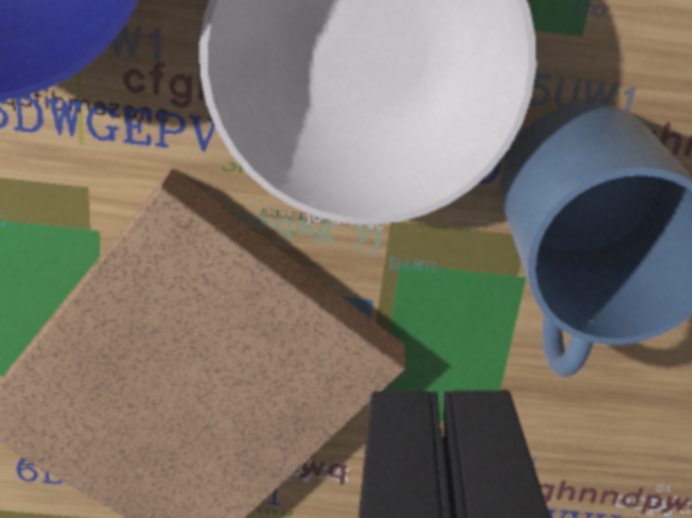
Q1. Is the mug near x=610, y=233 still farther away than 100 mm along the line the tool tip is pointing? (yes/no)
A1. yes

Q2. the 3d offset from hand to the point at x=273, y=515 in hand frame
I need it in millimeters.
A2. 71 left; 282 down; 299 forward

Q3. What depth would a depth sensor at the camera report for the bowl near x=367, y=55? I need it in millimeters. Number only.
A3. 380

Q4. How far apart are the fingertips and the box near x=189, y=372? I need it in millimeters. Number only.
A4. 332

Q5. To center the gripper on the mug near x=610, y=233, go left or right?
A5. right

Q6. How far to the left or right of where the gripper is pointing is the bowl near x=367, y=55? I need it in millimeters.
A6. 15 left

